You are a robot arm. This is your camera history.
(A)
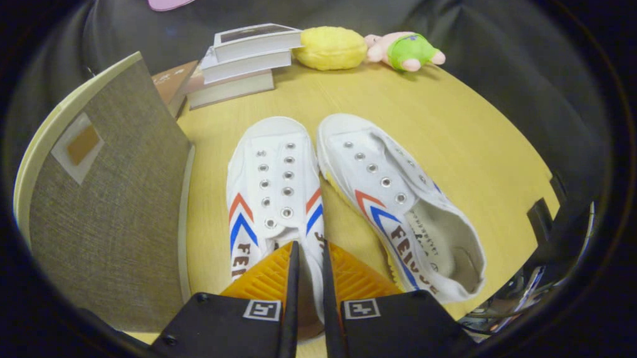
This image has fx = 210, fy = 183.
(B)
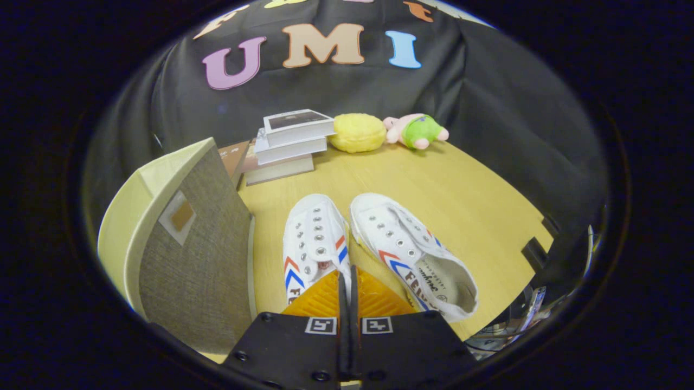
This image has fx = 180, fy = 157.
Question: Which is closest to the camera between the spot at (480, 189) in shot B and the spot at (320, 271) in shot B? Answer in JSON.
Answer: {"answer": "spot at (320, 271) in shot B"}

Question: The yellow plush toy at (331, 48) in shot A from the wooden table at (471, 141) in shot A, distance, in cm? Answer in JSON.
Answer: {"answer_cm": 31.4}

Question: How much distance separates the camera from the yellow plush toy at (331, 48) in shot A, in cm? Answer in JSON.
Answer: {"answer_cm": 31.6}

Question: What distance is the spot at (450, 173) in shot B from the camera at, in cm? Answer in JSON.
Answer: {"answer_cm": 37.6}

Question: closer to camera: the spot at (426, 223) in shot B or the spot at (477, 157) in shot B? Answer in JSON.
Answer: {"answer": "spot at (426, 223) in shot B"}

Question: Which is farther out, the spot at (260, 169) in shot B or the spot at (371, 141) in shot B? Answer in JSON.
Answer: {"answer": "spot at (371, 141) in shot B"}

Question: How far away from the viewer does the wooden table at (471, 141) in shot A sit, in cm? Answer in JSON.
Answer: {"answer_cm": 25.3}

